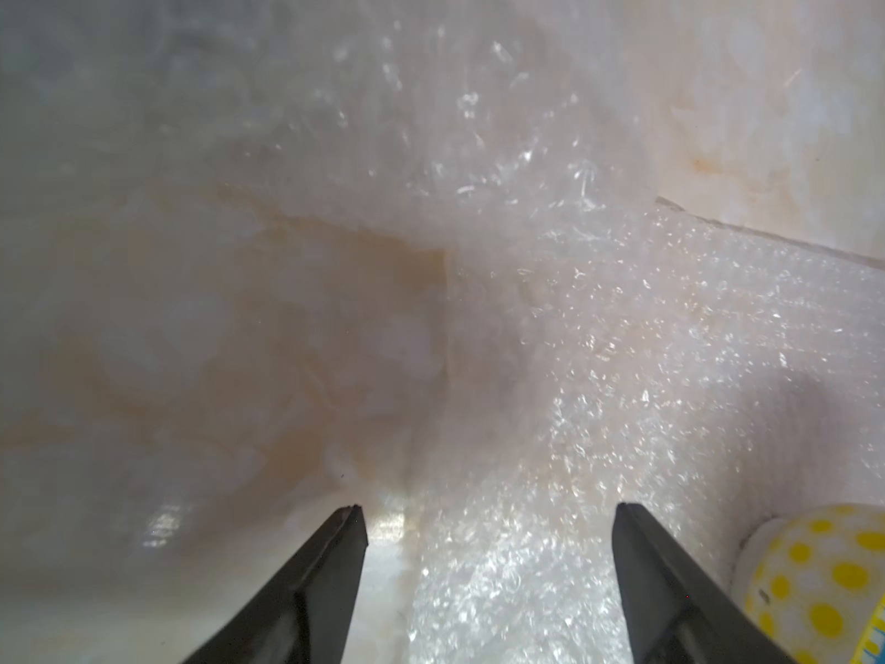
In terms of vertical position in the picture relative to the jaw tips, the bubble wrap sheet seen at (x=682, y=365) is further up.
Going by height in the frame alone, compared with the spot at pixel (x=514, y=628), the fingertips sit higher.
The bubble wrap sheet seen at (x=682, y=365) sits 10.5 cm from the gripper's fingertips.
